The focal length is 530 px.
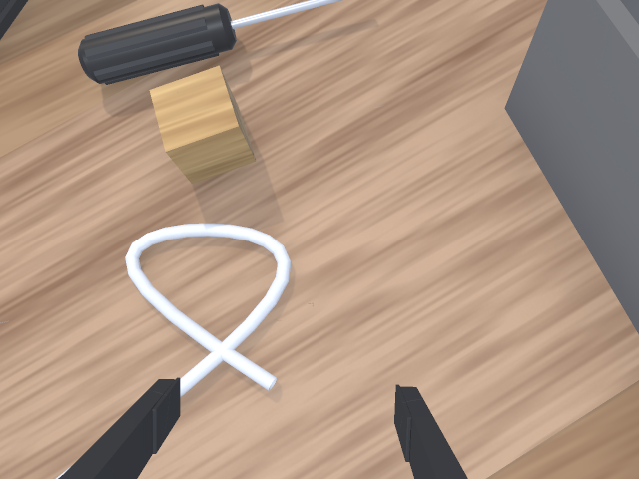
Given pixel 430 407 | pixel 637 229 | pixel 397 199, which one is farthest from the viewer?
pixel 397 199

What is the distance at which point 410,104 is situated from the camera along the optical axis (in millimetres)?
234

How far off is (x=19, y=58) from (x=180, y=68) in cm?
8.7

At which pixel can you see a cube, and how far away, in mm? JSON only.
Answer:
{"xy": [202, 125], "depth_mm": 207}

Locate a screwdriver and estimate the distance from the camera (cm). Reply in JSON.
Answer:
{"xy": [169, 41], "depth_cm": 23.7}

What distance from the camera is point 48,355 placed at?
0.216m

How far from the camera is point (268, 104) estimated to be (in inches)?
9.55

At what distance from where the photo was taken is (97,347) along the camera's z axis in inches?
8.47

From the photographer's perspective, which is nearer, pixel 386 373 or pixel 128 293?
pixel 386 373

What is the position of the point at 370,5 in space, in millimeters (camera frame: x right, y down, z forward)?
(25, -112, 254)

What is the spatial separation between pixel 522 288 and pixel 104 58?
20.5 cm

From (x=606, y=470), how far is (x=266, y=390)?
0.123m

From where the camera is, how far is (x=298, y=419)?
198 mm

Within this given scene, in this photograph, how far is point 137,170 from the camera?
239 mm

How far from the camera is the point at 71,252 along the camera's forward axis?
230 mm

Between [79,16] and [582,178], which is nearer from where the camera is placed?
[582,178]

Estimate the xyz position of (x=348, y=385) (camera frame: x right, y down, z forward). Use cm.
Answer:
(1.1, 5.5, 19.9)

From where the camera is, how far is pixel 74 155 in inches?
9.67

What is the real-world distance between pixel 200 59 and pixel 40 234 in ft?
0.354
